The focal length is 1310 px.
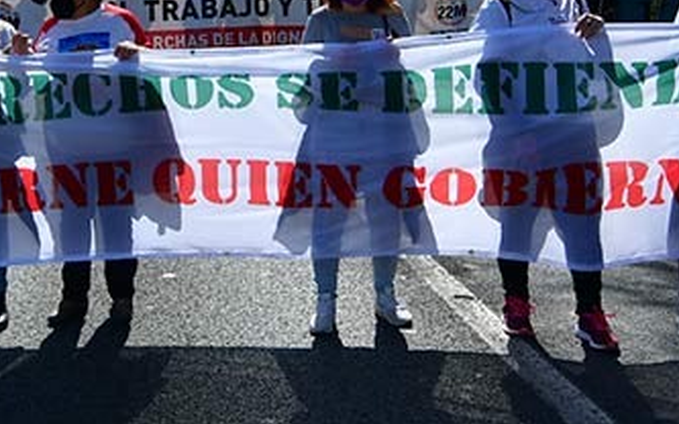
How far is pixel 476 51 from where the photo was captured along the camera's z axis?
6.22 m

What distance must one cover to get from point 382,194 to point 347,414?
1.42 meters

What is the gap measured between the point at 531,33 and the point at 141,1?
12.5 m

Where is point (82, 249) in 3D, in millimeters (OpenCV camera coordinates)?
(-1197, 180, 6078)

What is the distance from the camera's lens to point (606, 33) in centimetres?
626

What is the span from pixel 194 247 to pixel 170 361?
63cm

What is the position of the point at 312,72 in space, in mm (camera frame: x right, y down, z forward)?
(-125, -665, 6257)

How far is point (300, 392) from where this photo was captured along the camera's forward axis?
5362 mm

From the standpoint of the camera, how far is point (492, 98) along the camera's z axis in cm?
622

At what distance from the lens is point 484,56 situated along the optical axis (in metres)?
6.21

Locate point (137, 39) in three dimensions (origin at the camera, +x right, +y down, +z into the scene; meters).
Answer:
(-1.06, -0.90, 6.80)

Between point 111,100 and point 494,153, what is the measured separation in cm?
181

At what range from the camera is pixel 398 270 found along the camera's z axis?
7.84 m

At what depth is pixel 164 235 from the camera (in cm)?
613

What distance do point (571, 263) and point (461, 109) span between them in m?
0.86

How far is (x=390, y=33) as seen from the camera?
649 cm

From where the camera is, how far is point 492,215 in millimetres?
6184

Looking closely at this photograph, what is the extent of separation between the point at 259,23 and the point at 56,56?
12.2 m
